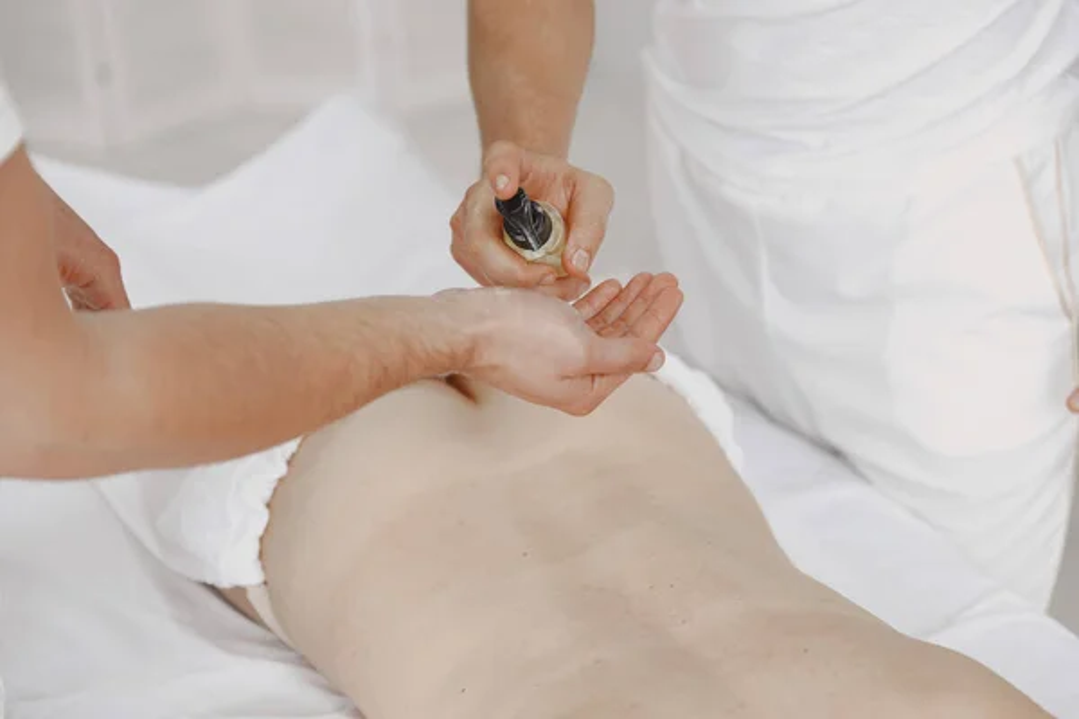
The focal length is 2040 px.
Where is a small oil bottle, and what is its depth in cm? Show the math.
Position in the image: (533, 229)
Edges: (506, 200), (565, 272)
Size in the image = sqrt((565 - 506)**2 + (272 - 200)**2) = 93 px
Real size ~ 7.2 cm
Distance from the camera = focal length * real size / size in the image = 2040 * 7.2 / 93 = 157.9 cm
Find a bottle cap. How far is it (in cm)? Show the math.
Position in the image: (524, 221)
Edges: (508, 200), (542, 247)
Size in the image = sqrt((542 - 508)**2 + (247 - 200)**2) = 58 px
Real size ~ 4.5 cm
Distance from the camera = focal length * real size / size in the image = 2040 * 4.5 / 58 = 158.3 cm
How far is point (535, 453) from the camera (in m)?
1.594
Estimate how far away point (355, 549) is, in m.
1.526
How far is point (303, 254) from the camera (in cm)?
207.6
